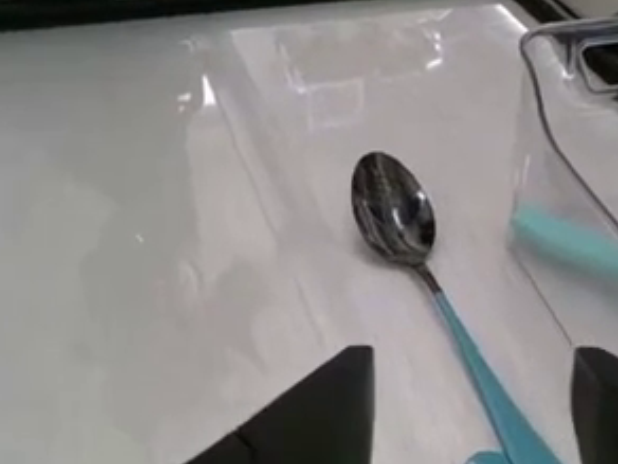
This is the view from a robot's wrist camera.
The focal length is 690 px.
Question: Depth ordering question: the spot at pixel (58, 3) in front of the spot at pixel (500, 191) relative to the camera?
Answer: No.

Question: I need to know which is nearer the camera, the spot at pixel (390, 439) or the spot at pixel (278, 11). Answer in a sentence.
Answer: The nearer to the camera, of the spot at pixel (390, 439) and the spot at pixel (278, 11), is the spot at pixel (390, 439).

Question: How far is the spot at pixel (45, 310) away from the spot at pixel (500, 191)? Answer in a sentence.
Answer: From the spot at pixel (45, 310) to the spot at pixel (500, 191) it is 0.251 meters.

